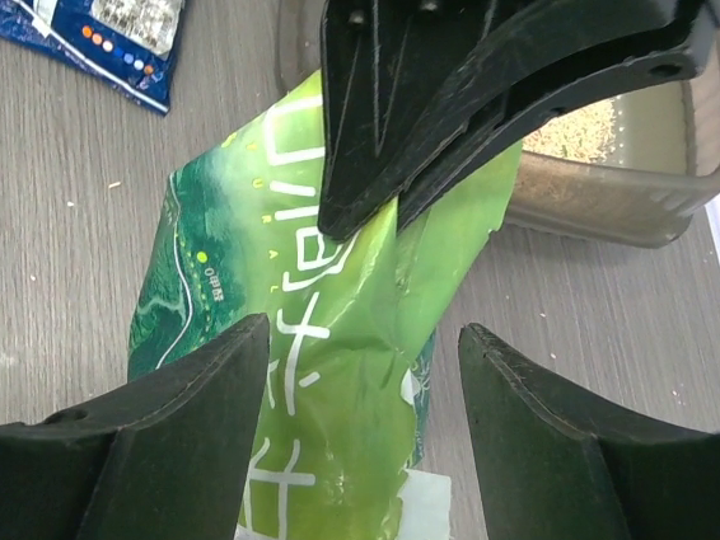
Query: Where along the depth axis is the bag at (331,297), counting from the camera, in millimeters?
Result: From where the picture was taken, the bag at (331,297) is about 164 mm away.
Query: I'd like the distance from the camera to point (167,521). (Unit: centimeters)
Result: In camera coordinates, point (167,521) has a depth of 7.9 cm.
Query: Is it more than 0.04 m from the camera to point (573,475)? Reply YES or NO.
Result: YES
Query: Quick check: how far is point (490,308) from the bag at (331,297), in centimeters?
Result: Point (490,308) and the bag at (331,297) sit about 25.8 cm from each other.
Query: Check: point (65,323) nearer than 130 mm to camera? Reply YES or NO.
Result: NO
